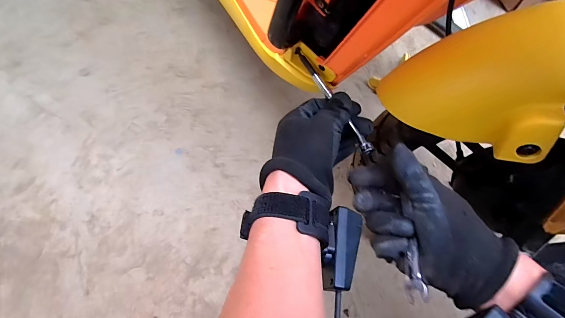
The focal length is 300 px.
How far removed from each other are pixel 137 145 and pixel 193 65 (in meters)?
0.20

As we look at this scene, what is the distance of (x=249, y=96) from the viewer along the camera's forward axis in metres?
0.61

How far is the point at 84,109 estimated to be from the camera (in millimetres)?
592

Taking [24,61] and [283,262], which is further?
[24,61]

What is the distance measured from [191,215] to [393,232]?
369 millimetres

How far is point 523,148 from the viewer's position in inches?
9.91

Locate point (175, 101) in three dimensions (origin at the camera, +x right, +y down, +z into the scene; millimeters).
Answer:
(-212, -115, 600)

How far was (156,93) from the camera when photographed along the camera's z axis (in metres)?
0.60

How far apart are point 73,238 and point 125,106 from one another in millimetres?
256

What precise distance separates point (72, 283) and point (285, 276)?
0.49 meters

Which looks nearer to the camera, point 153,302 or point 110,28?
point 153,302

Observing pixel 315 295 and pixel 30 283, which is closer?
pixel 315 295

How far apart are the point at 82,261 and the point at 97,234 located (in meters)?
0.05

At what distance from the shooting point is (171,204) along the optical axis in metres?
0.54

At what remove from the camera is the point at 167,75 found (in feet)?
2.02

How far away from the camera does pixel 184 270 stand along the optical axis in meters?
0.51

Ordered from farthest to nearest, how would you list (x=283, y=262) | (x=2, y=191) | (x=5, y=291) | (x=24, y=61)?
1. (x=24, y=61)
2. (x=2, y=191)
3. (x=5, y=291)
4. (x=283, y=262)

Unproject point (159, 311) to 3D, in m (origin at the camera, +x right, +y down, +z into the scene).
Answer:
(-0.202, 0.251, 0.498)

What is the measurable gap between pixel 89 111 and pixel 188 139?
0.21 meters

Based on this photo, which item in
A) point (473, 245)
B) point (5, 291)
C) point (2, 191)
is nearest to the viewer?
point (473, 245)

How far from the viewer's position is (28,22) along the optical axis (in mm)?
634

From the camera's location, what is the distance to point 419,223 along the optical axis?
0.868ft

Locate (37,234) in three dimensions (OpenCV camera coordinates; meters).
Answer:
(-0.425, 0.131, 0.525)
